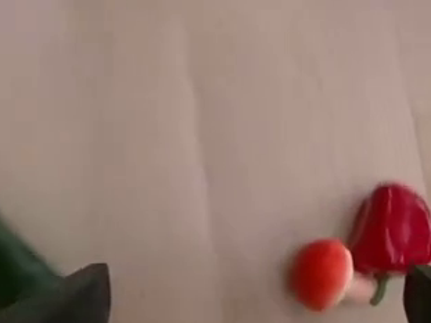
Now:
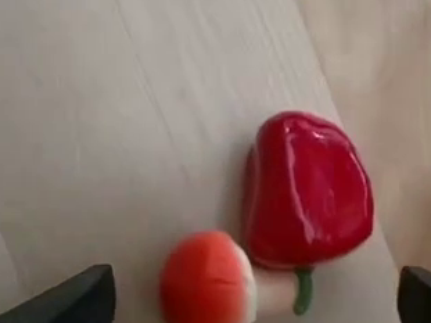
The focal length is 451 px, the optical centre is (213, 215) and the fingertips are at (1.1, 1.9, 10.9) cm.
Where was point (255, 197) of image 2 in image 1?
[362, 227]
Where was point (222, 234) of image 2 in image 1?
[338, 242]
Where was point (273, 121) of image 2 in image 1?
[382, 186]
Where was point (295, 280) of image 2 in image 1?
[375, 285]
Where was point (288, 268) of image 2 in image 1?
[374, 272]
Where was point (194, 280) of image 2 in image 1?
[317, 262]
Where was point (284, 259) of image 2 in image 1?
[372, 264]
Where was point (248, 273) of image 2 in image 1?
[350, 265]
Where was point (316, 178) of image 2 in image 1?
[403, 223]
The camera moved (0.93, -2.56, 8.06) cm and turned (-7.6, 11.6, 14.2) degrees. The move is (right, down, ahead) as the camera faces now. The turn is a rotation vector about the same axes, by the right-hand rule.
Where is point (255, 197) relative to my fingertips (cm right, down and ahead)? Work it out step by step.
In image 1: (362, 227)
Lens distortion: small
Corrected for the turn = (362, 227) rotated by (7.6, -11.6, -14.2) degrees = (259, 143)
Disparity in y = 143 - 197 = -54 px
Pixels from centre = 143 - 215 = -72 px
Depth = (focal length * move down - pixels from centre * move ahead) / disparity = (451 * (-2.56) - (-72) * 8.06) / (-54) = (-1154.56 - (-580.32)) / (-54) = -574.24 / (-54) = 10.6 cm
Right of the camera = (x - centre x) * depth / focal length = (255 - 213) * 10.6 / 451 = 1.0 cm
Down from the camera = (y - centre y) * depth / focal length = (197 - 215) * 10.6 / 451 = -0.4 cm
Offset = (right, down, depth) - fingertips = (1.0, -0.4, 10.6) - (1.1, 1.9, 10.9) = (-0.1, -2.3, -0.3) cm
Would closing now pinch that exact spot? no
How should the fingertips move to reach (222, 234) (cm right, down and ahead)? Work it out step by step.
In image 1: (338, 242)
Lens distortion: small
Corrected for the turn = (338, 242) rotated by (7.6, -11.6, -14.2) degrees = (240, 163)
Disparity in y = 163 - 234 = -71 px
Pixels from centre = 163 - 215 = -52 px
Depth = (focal length * move down - pixels from centre * move ahead) / disparity = (451 * (-2.56) - (-52) * 8.06) / (-71) = (-1154.56 - (-419.12)) / (-71) = -735.44 / (-71) = 10.4 cm
Right of the camera = (x - centre x) * depth / focal length = (222 - 213) * 10.4 / 451 = 0.2 cm
Down from the camera = (y - centre y) * depth / focal length = (234 - 215) * 10.4 / 451 = 0.4 cm
Offset = (right, down, depth) - fingertips = (0.2, 0.4, 10.4) - (1.1, 1.9, 10.9) = (-0.9, -1.5, -0.5) cm
Would closing now pinch that exact spot? maybe
